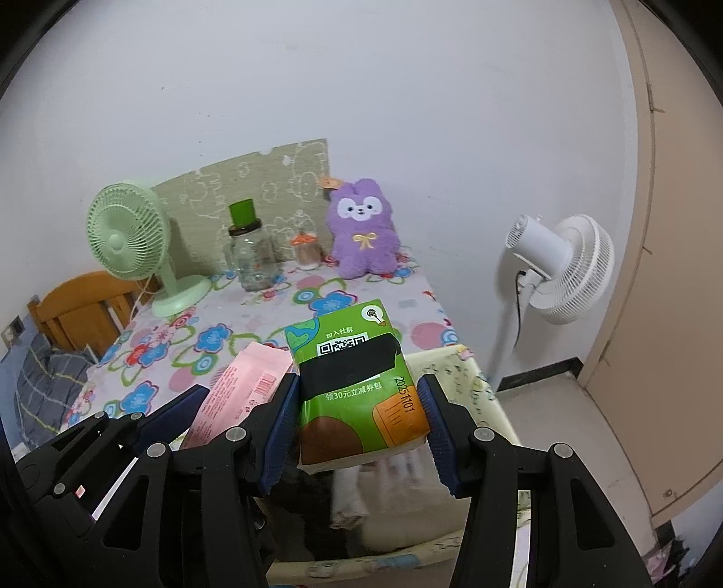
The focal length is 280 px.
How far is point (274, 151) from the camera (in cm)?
53.1
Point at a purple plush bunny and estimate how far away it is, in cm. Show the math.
Position in the image: (367, 244)
Edges: (332, 232), (392, 223)
Size in pixels = sqrt((392 - 332)^2 + (232 - 223)^2) = 61 px
Real size ≈ 12.4 cm
Distance from the camera = focal length * real size / size in pixels = 280 * 12.4 / 61 = 56.9 cm
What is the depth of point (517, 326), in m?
0.68
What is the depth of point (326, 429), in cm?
10.0
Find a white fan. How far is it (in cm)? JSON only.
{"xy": [570, 260], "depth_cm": 49.3}
